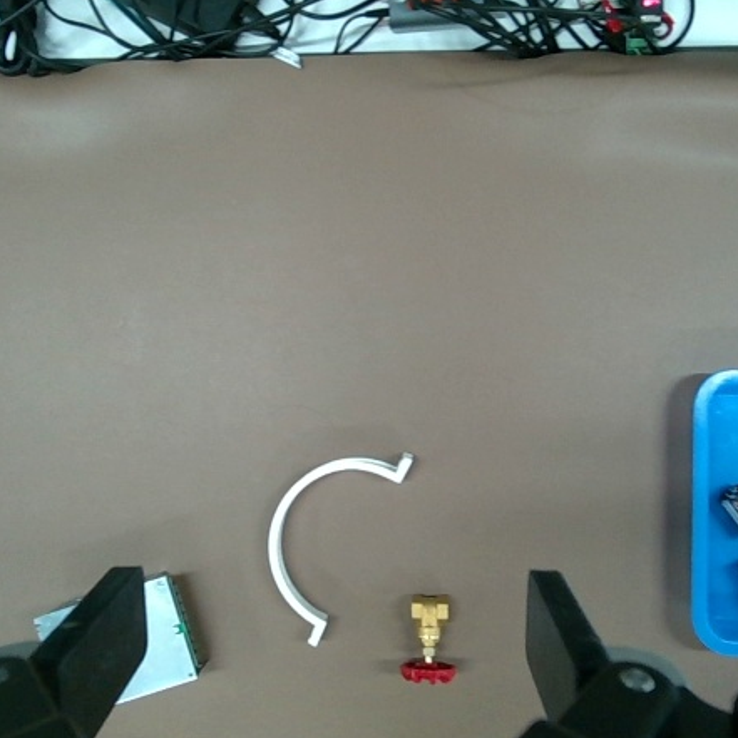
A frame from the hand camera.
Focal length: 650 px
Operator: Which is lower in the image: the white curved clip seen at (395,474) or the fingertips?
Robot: The fingertips are lower in the image.
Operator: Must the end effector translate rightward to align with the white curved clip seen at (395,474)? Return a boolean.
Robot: True
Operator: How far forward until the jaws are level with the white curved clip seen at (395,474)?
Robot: I'd say 43.7 centimetres.
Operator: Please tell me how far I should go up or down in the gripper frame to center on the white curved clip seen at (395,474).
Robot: Move the gripper 8.3 centimetres down.
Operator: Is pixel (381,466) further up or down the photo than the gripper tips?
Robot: Pixel (381,466) is further up in the photo.
